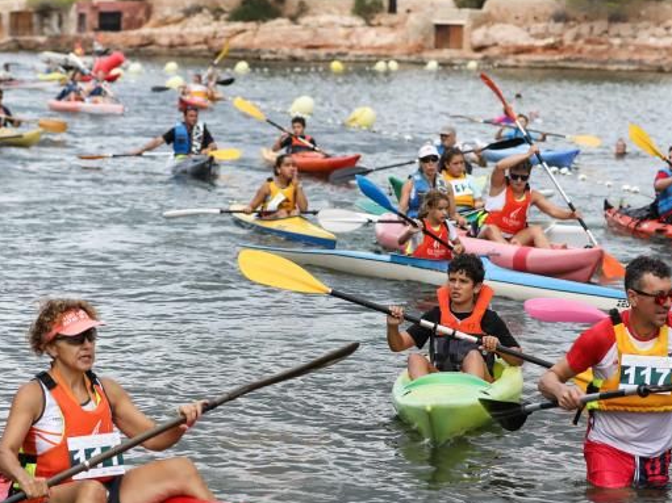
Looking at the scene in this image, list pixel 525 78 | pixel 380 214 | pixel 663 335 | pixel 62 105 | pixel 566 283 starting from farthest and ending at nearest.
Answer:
1. pixel 525 78
2. pixel 62 105
3. pixel 380 214
4. pixel 566 283
5. pixel 663 335

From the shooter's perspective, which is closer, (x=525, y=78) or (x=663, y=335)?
(x=663, y=335)

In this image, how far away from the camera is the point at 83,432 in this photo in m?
6.55

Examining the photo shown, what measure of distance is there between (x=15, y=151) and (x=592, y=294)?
14836mm

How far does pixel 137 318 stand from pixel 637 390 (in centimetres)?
629

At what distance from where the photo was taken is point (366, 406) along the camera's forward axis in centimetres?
997

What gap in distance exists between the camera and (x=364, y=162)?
84.4 ft

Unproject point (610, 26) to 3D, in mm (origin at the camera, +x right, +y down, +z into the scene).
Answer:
(14281, -11677, 77022)

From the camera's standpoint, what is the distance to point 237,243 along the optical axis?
16287 mm

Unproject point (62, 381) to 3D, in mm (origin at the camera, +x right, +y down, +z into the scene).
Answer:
(-1244, 591, 6555)

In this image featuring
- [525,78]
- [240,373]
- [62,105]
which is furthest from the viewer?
[525,78]

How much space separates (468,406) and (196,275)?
21.3 ft

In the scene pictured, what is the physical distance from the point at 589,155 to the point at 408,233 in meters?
14.4

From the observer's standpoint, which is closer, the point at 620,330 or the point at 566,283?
the point at 620,330

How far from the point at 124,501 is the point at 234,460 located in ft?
6.66

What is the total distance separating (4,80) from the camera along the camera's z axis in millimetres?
45189

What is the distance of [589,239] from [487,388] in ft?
19.8

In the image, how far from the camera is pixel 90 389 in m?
6.63

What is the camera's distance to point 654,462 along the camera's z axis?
25.0 feet

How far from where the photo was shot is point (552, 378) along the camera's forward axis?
724cm

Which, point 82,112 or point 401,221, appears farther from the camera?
point 82,112

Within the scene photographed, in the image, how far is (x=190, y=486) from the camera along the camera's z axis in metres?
6.80

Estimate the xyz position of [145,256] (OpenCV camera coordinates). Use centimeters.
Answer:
(-205, 6, 1556)
